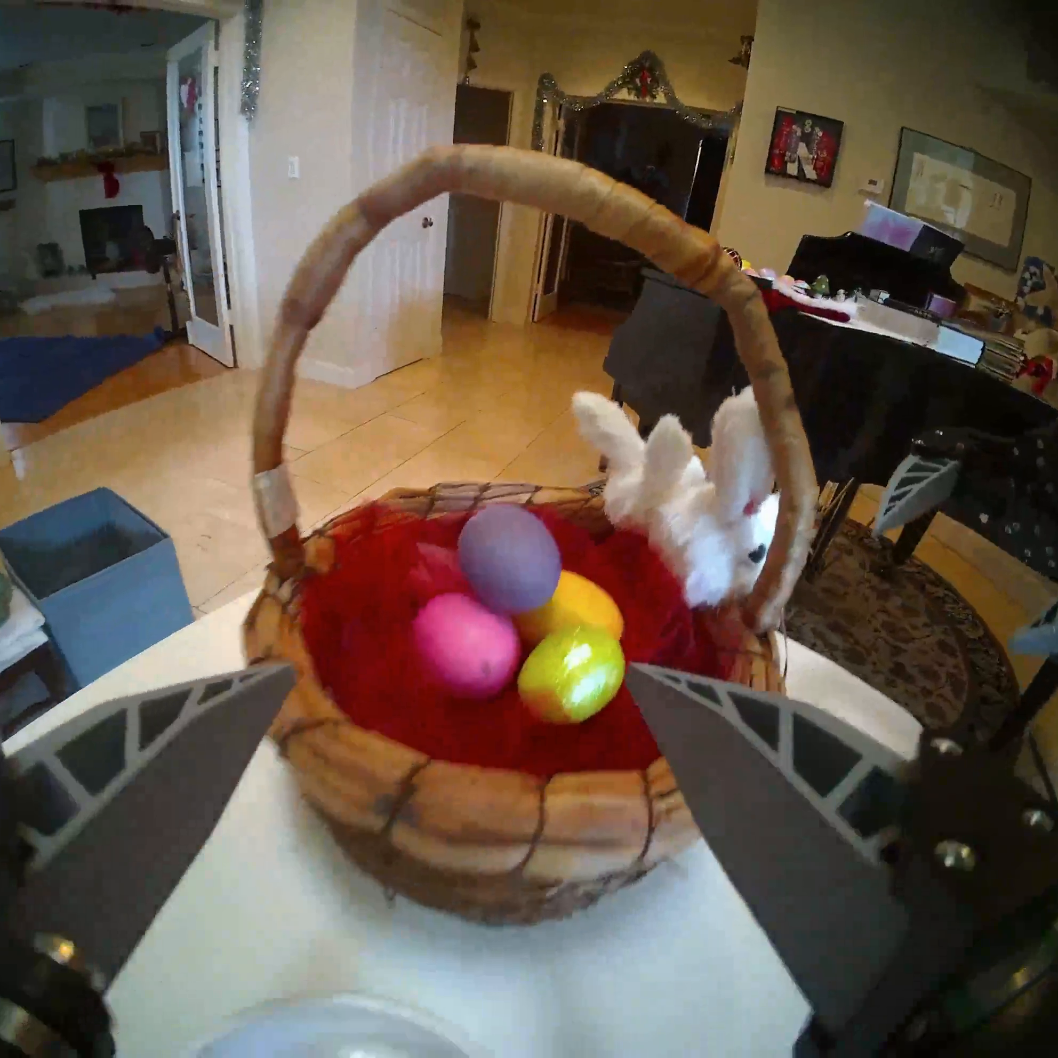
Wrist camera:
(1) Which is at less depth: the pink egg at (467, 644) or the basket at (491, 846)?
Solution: It looks like the basket is nearer.
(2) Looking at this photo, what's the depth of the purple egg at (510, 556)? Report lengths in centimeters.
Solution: Depth: 20.2 cm.
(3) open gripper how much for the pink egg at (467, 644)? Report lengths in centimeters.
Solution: About 4.4 cm.
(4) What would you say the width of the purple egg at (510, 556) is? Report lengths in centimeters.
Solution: Close to 3.8 cm.
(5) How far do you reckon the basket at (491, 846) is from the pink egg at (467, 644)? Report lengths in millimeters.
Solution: Looks like 69 mm.
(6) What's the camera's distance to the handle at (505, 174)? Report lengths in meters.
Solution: Roughly 0.135 m.
